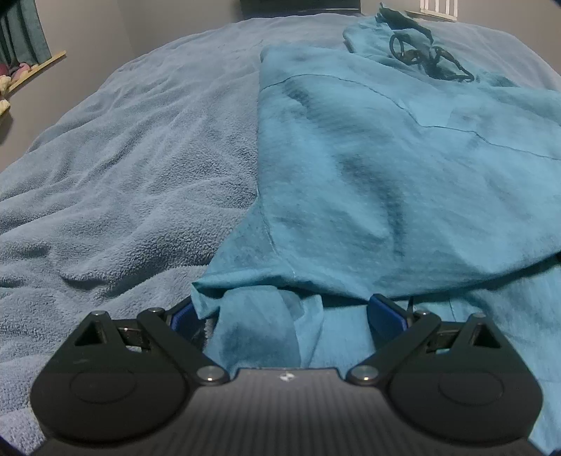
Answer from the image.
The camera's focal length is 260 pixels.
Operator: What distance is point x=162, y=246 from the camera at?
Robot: Looks like 0.172 metres.
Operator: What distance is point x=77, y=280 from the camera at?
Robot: Looks like 0.161 metres.
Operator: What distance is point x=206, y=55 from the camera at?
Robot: Looks like 0.489 metres.
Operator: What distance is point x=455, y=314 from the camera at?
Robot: Looks like 0.128 metres.
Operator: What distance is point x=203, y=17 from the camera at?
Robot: Looks like 1.500 metres.
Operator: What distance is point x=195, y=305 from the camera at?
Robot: Looks like 0.116 metres.
